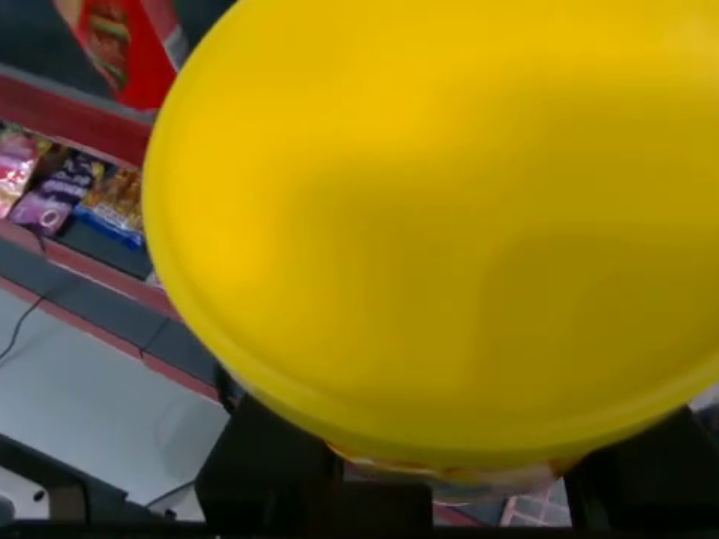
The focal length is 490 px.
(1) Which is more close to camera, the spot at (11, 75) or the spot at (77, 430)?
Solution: Should be the spot at (11, 75).
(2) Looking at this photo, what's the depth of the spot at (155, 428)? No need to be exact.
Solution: Its depth is about 1.2 m.
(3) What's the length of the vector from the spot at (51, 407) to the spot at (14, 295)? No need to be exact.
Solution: About 0.3 m, straight-line.
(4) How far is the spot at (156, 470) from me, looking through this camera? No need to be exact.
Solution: Its depth is about 1.2 m.
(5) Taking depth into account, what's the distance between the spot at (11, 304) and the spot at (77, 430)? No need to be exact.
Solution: Straight line: 0.4 m.
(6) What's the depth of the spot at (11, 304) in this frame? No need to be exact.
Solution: That's 1.4 m.
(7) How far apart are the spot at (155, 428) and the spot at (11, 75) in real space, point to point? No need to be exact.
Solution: I get 1.0 m.
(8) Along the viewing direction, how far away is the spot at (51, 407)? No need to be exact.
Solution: It's about 1.3 m away.
